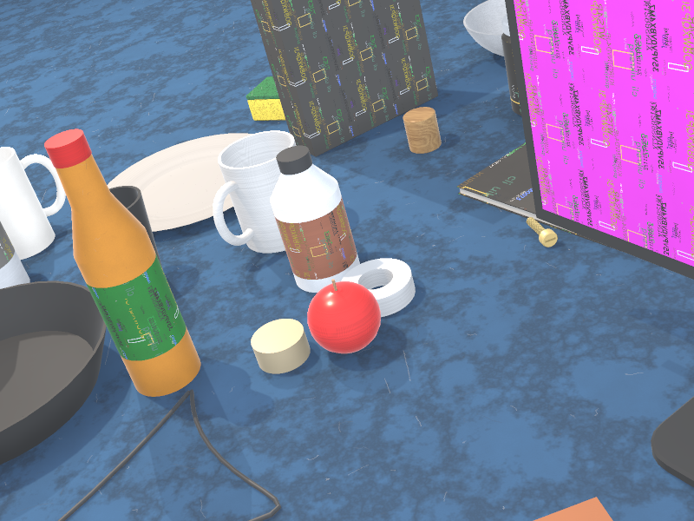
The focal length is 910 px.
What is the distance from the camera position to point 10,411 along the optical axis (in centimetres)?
79.7

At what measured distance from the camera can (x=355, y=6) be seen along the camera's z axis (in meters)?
1.05

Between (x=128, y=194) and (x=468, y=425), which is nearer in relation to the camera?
(x=468, y=425)

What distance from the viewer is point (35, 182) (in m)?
1.23

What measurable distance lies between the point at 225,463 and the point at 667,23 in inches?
16.82

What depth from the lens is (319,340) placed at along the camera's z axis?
2.430ft

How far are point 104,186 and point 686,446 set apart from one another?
0.45 m

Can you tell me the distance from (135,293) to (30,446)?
16.2cm

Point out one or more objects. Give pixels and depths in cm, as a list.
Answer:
- cylinder (422, 130): 101.6 cm

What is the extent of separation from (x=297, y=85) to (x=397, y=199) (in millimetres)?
195

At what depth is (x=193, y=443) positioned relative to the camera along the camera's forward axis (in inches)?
27.99

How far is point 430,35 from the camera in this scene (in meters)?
1.35

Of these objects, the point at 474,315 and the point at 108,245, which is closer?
the point at 108,245

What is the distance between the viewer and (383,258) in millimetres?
833

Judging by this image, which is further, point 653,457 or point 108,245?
point 108,245

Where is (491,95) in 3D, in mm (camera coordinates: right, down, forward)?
(178, -203, 1119)

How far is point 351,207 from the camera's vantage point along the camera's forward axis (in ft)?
3.18

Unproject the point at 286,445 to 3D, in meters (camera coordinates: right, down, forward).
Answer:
(-0.045, 0.139, 0.684)
